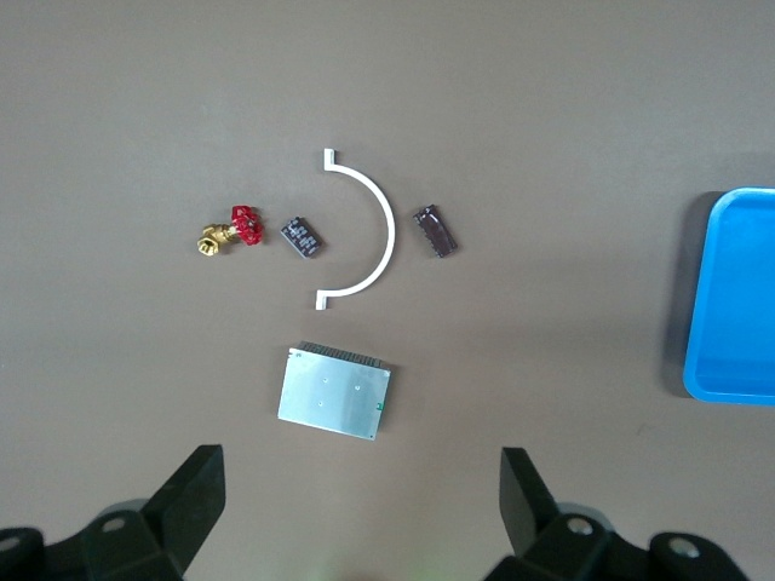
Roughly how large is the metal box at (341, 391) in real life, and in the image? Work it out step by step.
Real size: about 12.9 cm
Edges: (285, 378), (384, 401)
Size in pixels = sqrt((384 - 285)^2 + (401 - 378)^2) = 102 px
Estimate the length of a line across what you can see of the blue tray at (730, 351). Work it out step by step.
Real size: about 26.0 cm
Edges: (729, 193), (729, 402)
Size in pixels = 402 - 193 = 209 px
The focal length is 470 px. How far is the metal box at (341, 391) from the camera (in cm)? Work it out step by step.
Distance from the camera = focal length * real size / size in pixels = 470 * 12.9 / 102 = 59.4 cm
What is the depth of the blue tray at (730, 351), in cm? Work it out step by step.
Distance from the camera = focal length * real size / size in pixels = 470 * 26.0 / 209 = 58.5 cm
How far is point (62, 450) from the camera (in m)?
0.670
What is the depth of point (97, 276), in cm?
62.1
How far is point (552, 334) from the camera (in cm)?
61.0
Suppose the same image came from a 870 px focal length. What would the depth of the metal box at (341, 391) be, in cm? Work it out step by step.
Distance from the camera = focal length * real size / size in pixels = 870 * 12.9 / 102 = 110.0 cm
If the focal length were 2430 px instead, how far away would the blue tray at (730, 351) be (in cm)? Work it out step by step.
Distance from the camera = focal length * real size / size in pixels = 2430 * 26.0 / 209 = 302.3 cm
